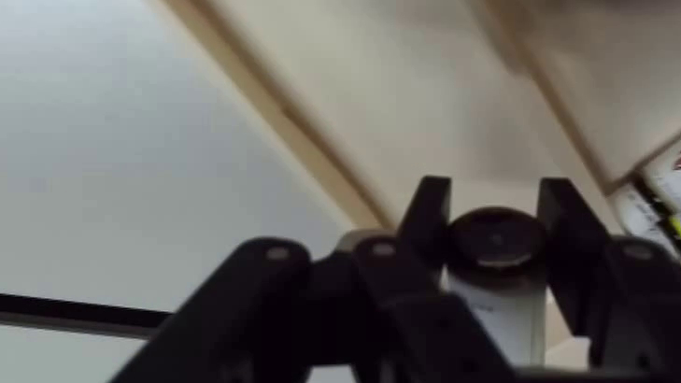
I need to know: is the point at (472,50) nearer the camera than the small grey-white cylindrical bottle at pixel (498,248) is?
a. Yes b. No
b
